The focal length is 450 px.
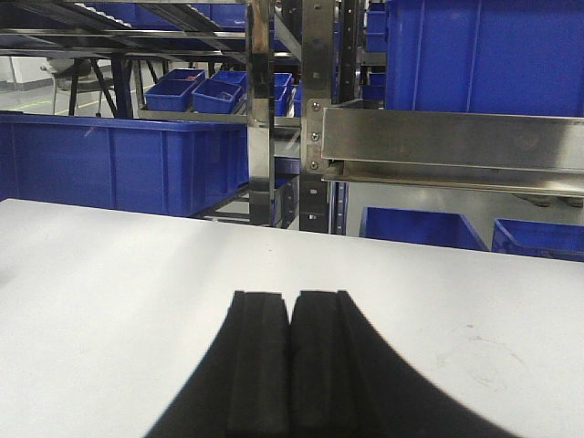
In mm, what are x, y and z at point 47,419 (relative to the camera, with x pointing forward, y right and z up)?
(352, -187, -167)

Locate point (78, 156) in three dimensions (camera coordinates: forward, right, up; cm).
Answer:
(81.9, -37.9, 8.6)

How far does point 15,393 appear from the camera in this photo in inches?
14.71

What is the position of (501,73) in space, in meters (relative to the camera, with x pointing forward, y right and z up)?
(0.569, 0.266, 0.164)

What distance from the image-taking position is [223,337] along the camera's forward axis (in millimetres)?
92

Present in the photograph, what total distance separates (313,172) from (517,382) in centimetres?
46.6

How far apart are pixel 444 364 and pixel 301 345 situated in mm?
366

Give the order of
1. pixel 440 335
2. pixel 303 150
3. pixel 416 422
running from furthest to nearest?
pixel 303 150
pixel 440 335
pixel 416 422

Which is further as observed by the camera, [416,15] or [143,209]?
[143,209]

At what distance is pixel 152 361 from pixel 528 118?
51.1cm

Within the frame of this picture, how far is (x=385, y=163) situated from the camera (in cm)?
63.4

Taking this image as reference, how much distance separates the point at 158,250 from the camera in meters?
0.607

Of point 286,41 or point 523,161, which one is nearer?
point 523,161

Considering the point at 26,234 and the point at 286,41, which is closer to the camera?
the point at 26,234

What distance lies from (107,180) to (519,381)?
2.319 ft

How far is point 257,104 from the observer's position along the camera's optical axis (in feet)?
2.382

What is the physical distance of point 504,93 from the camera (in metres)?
0.574

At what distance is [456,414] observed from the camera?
0.226 feet

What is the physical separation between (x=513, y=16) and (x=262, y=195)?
0.448m

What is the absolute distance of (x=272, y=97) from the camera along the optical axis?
2.399 feet

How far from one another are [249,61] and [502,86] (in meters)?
0.362

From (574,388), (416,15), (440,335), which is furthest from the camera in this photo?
(416,15)

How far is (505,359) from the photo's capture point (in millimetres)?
417
